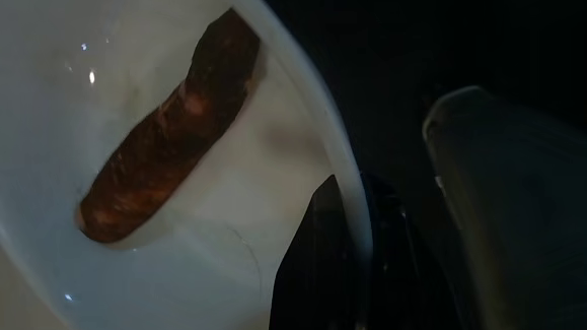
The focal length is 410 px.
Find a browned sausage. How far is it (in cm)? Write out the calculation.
Position in the image: (168, 143)
Edges: (149, 115), (203, 156)
Size in pixels = √((203 - 149)² + (156 - 115)²) = 68 px
Physical size ≈ 2.1 cm
Depth = focal length × physical size / size in pixels = 410 × 2.1 / 68 = 12.7 cm
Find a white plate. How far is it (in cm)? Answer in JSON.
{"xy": [151, 240], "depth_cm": 15.5}
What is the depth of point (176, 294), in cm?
15.0
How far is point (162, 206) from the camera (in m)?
0.153
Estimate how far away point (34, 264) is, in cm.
14.3
